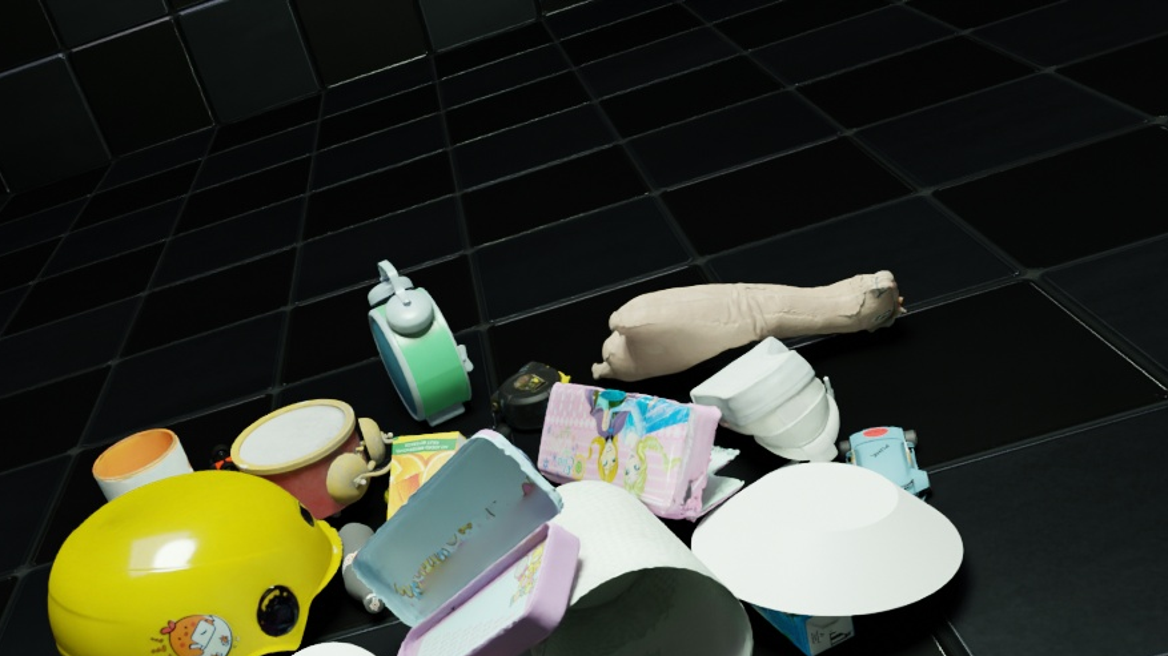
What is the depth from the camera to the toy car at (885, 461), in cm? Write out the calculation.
Opposite edges: (839, 443), (929, 488)
Physical size across the view: about 7.6 cm
Size in pixels = sqrt((929 - 839)^2 + (488 - 443)^2) = 101 px
Focal length: about 1220 px
Depth = focal length * physical size / size in pixels = 1220 * 7.6 / 101 = 91.8 cm
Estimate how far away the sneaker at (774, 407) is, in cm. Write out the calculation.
Opposite edges: (727, 365), (837, 455)
Physical size across the view: about 11.4 cm
Size in pixels = sqrt((837 - 727)^2 + (455 - 365)^2) = 142 px
Depth = focal length * physical size / size in pixels = 1220 * 11.4 / 142 = 97.9 cm
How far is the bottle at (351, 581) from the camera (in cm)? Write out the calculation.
Opposite edges: (355, 522), (368, 613)
Physical size across the view: about 7.5 cm
Size in pixels = sqrt((368 - 355)^2 + (613 - 522)^2) = 92 px
Depth = focal length * physical size / size in pixels = 1220 * 7.5 / 92 = 99.5 cm
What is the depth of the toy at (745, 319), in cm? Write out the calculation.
Opposite edges: (602, 345), (897, 286)
Physical size across the view: about 27.4 cm
Size in pixels = sqrt((897 - 602)^2 + (345 - 286)^2) = 301 px
Depth = focal length * physical size / size in pixels = 1220 * 27.4 / 301 = 111.1 cm
